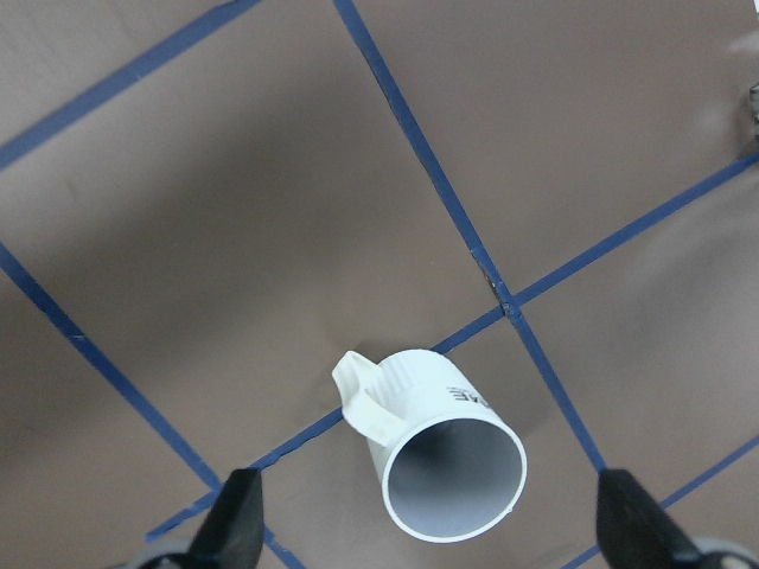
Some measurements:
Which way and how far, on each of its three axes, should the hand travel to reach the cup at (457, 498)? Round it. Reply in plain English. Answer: Move 3 cm right, 10 cm down and 18 cm forward.
